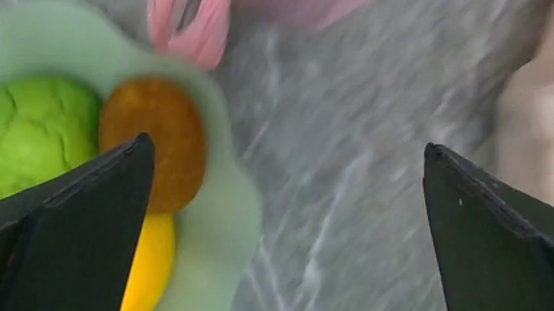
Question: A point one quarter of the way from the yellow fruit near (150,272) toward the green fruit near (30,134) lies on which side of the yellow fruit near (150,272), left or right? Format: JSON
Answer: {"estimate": "left"}

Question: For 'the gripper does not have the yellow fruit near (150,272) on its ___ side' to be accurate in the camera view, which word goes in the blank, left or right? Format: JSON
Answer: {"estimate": "right"}

